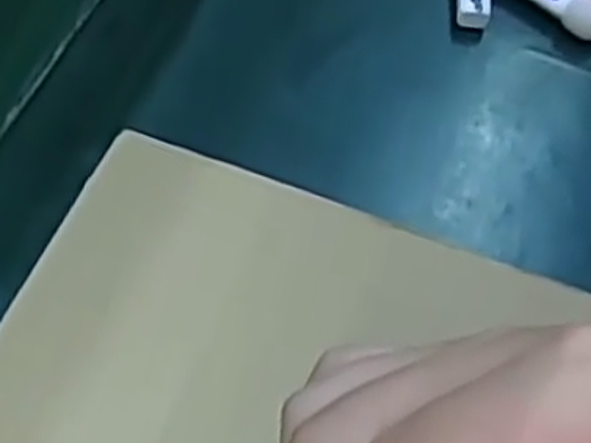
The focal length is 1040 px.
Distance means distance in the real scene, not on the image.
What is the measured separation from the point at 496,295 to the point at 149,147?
0.156 m

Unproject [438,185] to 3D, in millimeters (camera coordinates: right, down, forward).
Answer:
(64, -16, 478)

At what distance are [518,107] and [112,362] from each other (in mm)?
232

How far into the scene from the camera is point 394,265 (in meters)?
0.430

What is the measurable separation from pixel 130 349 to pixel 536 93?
0.236m

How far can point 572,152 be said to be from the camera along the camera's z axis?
0.492m

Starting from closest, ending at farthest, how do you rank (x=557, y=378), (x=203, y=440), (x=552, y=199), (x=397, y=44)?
(x=557, y=378) → (x=203, y=440) → (x=552, y=199) → (x=397, y=44)

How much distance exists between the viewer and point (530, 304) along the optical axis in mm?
421

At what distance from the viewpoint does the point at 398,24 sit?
53.5 cm

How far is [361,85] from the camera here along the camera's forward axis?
1.660 ft

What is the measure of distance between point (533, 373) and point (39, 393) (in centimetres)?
24.3

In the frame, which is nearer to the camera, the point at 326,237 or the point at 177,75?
the point at 326,237

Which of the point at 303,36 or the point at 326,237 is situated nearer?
the point at 326,237

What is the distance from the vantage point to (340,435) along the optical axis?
19.9 cm

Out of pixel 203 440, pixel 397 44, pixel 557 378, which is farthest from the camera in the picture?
pixel 397 44

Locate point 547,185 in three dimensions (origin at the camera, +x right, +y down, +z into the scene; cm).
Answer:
(11.4, -1.7, 48.3)

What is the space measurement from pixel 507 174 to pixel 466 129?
0.030 meters

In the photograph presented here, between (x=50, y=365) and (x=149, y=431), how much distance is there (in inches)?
1.78

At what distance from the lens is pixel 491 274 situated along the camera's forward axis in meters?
0.427

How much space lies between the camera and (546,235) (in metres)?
0.464

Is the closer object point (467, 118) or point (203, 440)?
point (203, 440)

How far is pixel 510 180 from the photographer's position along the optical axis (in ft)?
1.580

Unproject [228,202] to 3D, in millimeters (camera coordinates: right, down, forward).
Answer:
(-28, -8, 436)
